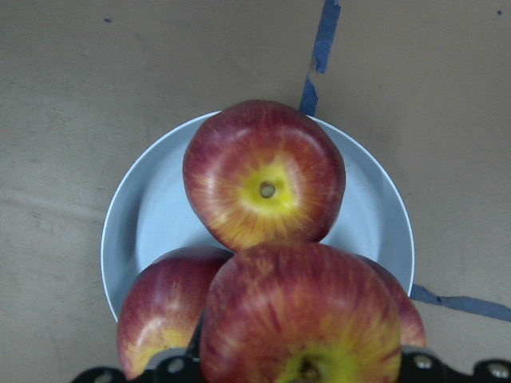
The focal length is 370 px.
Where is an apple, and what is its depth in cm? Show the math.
Location: (300, 319)
Opposite edges: (204, 312), (398, 312)
Size in pixels = 398 - 204 = 194 px
Real size ~ 6.0 cm
Depth = focal length * real size / size in pixels = 370 * 6.0 / 194 = 11.4 cm
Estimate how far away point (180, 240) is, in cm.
23.1
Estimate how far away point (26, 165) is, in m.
0.233
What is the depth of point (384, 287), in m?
0.117
